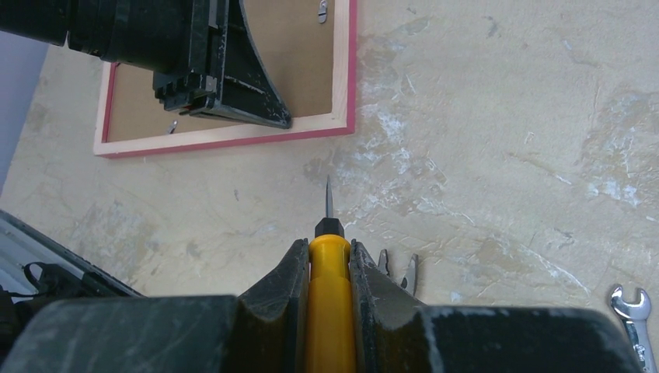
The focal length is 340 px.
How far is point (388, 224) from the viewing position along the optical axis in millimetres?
276

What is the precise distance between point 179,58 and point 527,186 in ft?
0.830

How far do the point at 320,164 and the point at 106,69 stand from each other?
0.348 metres

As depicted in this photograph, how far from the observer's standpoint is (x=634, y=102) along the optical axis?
22.2 centimetres

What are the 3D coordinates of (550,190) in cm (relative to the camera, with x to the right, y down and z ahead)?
(15.1, 0.0, 23.5)

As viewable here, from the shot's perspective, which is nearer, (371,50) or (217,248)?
(371,50)

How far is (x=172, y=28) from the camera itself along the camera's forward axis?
205mm

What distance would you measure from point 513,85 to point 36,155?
2.041ft

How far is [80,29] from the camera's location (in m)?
0.181

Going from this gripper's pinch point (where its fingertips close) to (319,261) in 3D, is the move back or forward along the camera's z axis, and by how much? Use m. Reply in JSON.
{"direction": "back", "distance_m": 0.025}

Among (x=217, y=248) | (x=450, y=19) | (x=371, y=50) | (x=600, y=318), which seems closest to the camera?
(x=600, y=318)

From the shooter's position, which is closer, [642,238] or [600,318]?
[600,318]

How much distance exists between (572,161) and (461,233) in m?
0.090

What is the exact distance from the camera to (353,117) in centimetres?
29.6

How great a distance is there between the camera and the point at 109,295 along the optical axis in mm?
393

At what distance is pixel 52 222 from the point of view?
17.88 inches

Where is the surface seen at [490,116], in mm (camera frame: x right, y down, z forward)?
(118, -57, 256)

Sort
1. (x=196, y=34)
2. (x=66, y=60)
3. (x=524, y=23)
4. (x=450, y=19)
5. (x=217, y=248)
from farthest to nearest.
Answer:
(x=66, y=60)
(x=217, y=248)
(x=450, y=19)
(x=524, y=23)
(x=196, y=34)

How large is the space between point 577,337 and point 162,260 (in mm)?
401

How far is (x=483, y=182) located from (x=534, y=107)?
6.5 centimetres

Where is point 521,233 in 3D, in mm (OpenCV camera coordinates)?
(132, 30, 238)

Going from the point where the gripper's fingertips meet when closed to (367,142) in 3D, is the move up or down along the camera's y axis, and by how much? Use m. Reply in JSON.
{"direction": "up", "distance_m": 0.068}

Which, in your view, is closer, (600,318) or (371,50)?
(600,318)

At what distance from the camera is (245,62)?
0.836 ft

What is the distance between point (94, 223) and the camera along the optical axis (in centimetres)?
42.0

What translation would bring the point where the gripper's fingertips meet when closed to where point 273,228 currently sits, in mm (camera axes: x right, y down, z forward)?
(-56, 8, 170)

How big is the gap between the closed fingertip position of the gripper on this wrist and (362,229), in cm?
13.8
